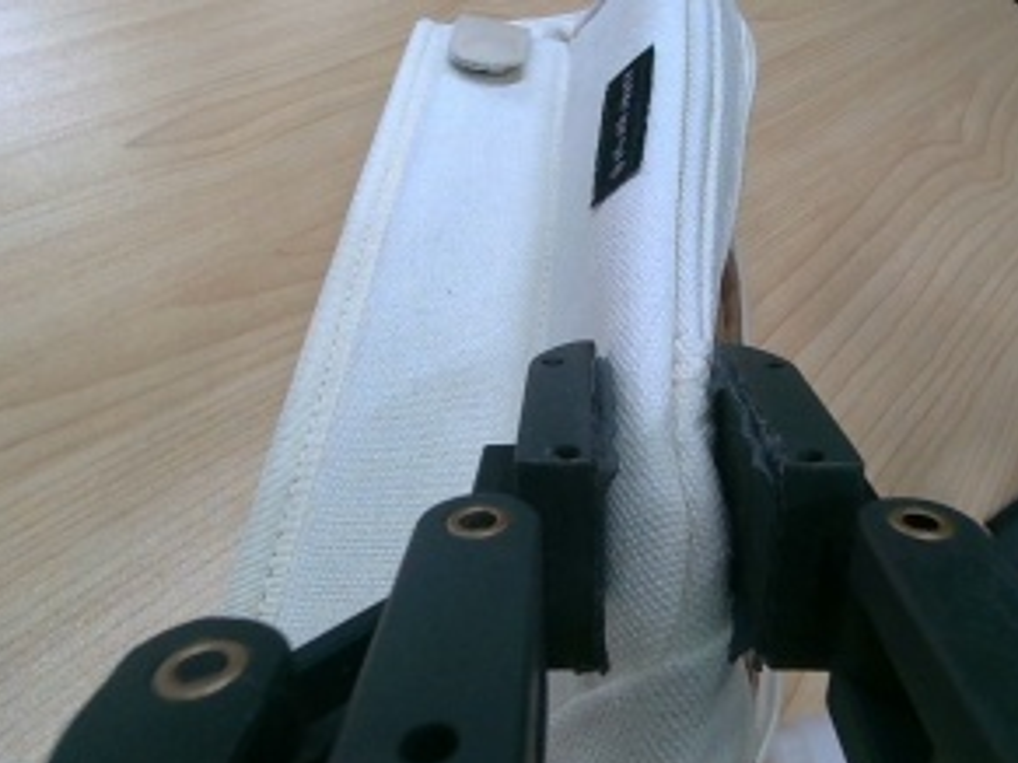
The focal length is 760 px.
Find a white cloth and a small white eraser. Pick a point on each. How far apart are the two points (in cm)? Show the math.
White cloth: pixel (488, 271), depth: about 20.9 cm
Small white eraser: pixel (488, 43), depth: about 25.0 cm
Gap in the image plane: about 8.4 cm
Depth gap = 25.0 - 20.9 = 4.1 cm
Distance = sqrt(gap in the image plane^2 + depth gap^2) = sqrt(8.4^2 + 4.1^2) = 9.3 cm
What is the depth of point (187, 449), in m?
0.173
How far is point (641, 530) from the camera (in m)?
0.097
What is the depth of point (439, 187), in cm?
22.3
